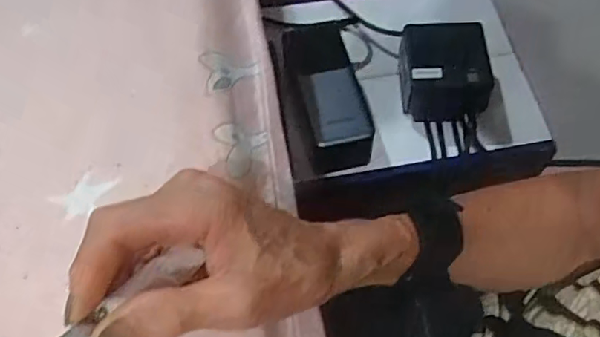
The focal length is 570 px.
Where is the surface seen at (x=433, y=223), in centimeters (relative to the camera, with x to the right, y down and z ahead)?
(8.0, 3.3, 33.8)

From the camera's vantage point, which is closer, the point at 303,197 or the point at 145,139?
the point at 145,139

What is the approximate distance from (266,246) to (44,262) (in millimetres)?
138

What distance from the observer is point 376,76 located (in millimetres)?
573

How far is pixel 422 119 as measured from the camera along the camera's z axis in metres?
0.537

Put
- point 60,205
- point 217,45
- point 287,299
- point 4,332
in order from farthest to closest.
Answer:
point 217,45 > point 60,205 > point 4,332 > point 287,299

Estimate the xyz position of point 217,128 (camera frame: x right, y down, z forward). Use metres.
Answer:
(-0.049, -0.024, 0.345)

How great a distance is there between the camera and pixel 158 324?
22.7 cm

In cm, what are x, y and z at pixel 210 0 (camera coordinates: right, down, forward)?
(-5.9, -11.1, 39.1)

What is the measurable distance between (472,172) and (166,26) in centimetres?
30.0

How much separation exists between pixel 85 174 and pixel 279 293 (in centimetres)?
15.5

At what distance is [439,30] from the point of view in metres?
0.536

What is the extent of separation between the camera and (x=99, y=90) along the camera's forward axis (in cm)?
38.6

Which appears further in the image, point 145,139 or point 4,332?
point 145,139

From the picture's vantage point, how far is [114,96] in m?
0.381

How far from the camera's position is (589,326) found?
334 millimetres

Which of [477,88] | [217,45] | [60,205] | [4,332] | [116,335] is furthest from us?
[477,88]

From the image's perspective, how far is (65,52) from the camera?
401 millimetres

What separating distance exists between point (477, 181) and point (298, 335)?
294 millimetres

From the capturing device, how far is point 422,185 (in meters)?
0.531

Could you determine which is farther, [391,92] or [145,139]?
[391,92]

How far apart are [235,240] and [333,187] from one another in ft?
0.935

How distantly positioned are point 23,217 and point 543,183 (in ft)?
1.085
